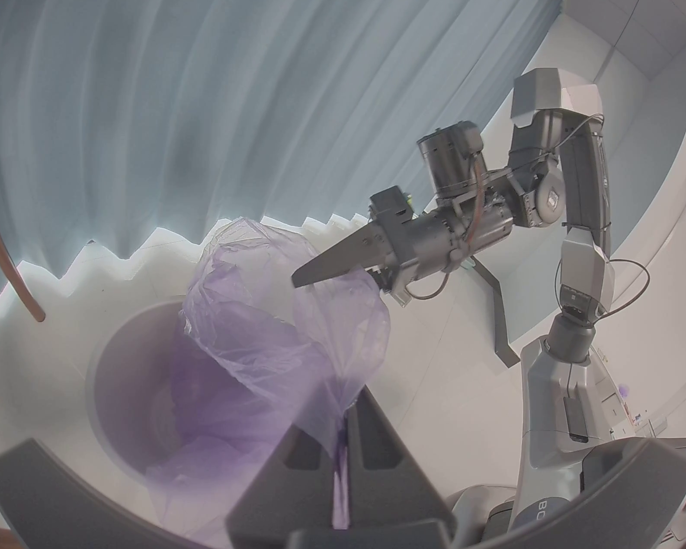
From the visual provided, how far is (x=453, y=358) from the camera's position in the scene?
884 millimetres

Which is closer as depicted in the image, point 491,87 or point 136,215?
point 136,215

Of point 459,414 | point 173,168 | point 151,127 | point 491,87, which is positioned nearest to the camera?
point 151,127

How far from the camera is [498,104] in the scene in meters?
1.266

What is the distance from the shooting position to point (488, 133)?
147.6 cm

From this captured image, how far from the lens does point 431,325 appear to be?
38.83 inches

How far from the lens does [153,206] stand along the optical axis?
497mm

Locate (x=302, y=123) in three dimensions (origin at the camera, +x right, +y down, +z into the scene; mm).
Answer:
(-119, -450, 583)

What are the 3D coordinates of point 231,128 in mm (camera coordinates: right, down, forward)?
(-268, -351, 441)

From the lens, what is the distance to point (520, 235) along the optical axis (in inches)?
66.29

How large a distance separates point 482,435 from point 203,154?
1271 mm

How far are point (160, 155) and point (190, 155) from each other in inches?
3.37

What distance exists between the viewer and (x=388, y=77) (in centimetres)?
56.6

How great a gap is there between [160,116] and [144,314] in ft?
1.461

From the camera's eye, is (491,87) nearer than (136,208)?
No

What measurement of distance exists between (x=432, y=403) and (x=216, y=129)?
3.378 ft

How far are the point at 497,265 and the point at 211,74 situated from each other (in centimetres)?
237.0

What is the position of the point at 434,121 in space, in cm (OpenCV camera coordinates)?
(46.8, -76.6, 94.3)

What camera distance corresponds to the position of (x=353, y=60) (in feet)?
1.524

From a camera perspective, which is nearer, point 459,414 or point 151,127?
point 151,127

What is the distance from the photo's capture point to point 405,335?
2.859 feet

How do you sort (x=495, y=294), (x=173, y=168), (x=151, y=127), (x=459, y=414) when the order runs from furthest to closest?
(x=495, y=294), (x=459, y=414), (x=173, y=168), (x=151, y=127)

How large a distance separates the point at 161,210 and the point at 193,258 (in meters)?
0.193
